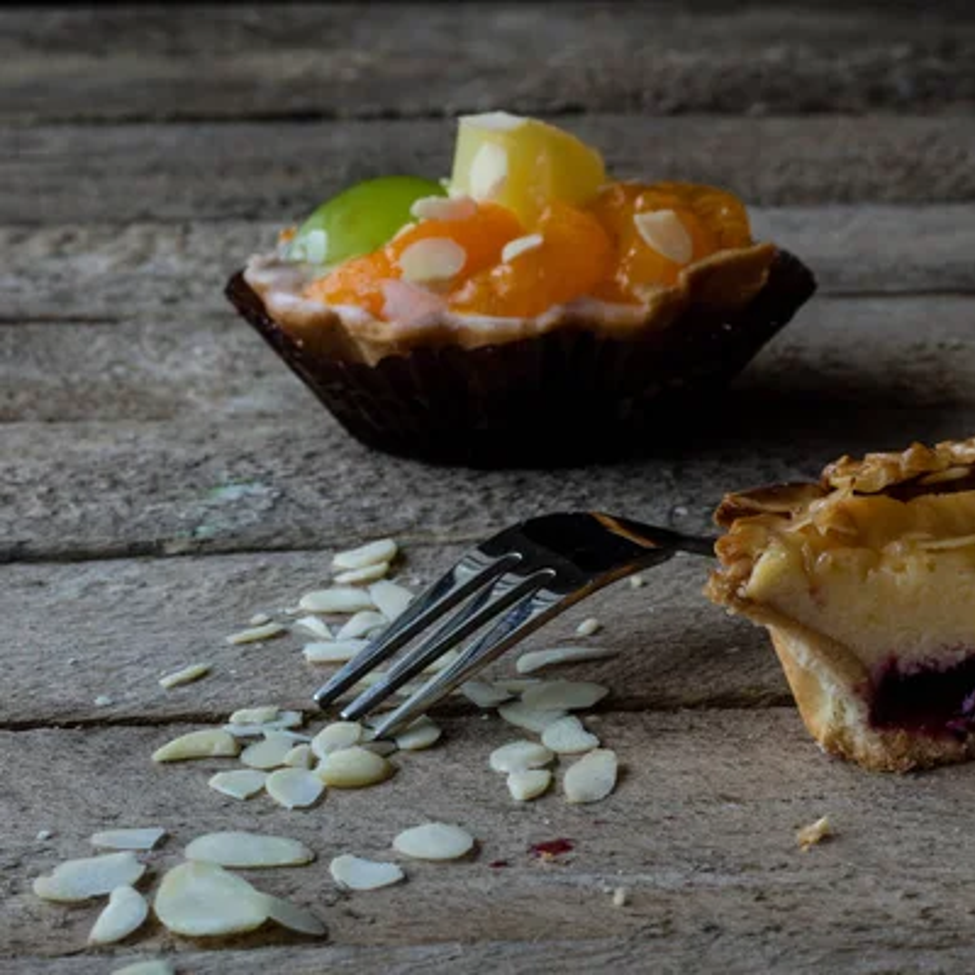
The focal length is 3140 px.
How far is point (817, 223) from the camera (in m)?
0.591
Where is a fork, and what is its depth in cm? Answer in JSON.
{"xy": [500, 605], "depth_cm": 38.1}
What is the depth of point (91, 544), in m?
0.431
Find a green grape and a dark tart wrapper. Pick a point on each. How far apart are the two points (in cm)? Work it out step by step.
Green grape: pixel (359, 218), depth ≈ 45.4 cm
Dark tart wrapper: pixel (542, 383), depth ≈ 44.3 cm
Offset across the image ≈ 3.6 cm
Depth offset = 45.4 − 44.3 = 1.1 cm
Straight-line distance = √(offset across the image² + depth offset²) = √(3.6² + 1.1²) = 3.8 cm
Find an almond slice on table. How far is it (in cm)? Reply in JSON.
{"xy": [247, 851], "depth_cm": 34.5}
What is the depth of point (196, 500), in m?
0.447
